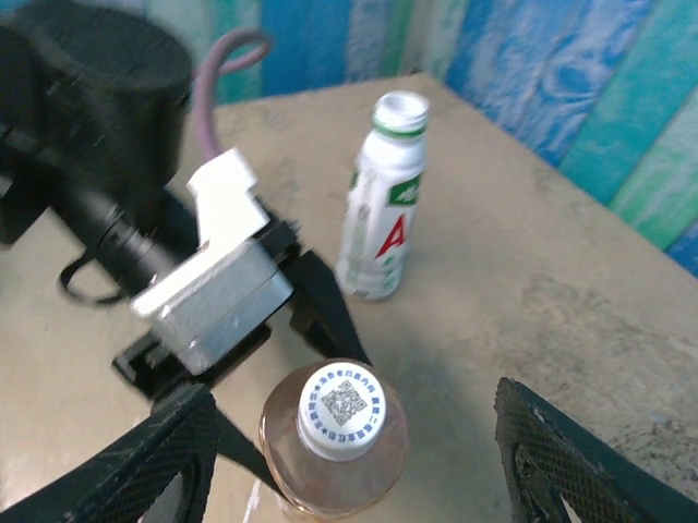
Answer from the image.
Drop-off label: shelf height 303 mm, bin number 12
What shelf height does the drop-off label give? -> The label gives a shelf height of 303 mm.
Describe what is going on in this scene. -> A black robot arm with a gripper is reaching toward a bottle with a white cap that stands on a worn, brownish surface. A white bottle with green and red markings stands behind it, and blue and green painted panels are in the background. Two dark, ridged gripper fingers are in view along the bottom of the photo.
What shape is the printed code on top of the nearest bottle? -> The printed code is square.
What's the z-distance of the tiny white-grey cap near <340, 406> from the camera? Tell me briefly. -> Looks like 0.140 m.
